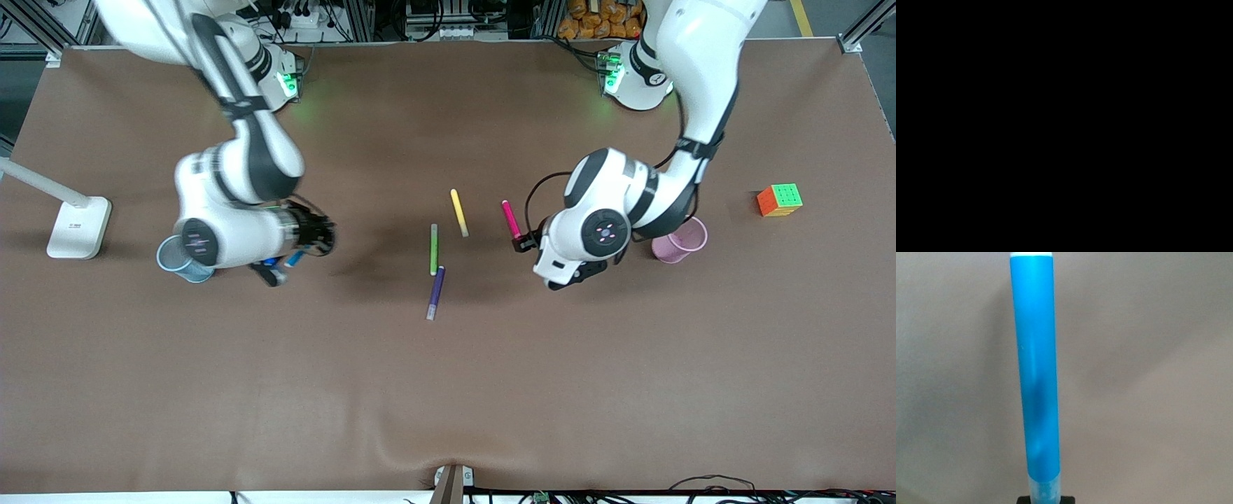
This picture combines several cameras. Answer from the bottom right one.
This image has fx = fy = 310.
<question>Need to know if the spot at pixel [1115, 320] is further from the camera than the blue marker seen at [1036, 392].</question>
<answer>Yes</answer>
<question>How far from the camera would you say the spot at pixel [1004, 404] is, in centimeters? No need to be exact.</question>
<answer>23 centimeters</answer>
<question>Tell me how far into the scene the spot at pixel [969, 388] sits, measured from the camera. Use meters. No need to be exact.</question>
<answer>0.22 meters</answer>
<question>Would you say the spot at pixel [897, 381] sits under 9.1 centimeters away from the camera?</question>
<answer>No</answer>
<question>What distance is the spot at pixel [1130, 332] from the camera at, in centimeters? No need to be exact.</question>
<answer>21 centimeters</answer>
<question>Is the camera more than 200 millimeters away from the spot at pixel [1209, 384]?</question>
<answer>Yes</answer>
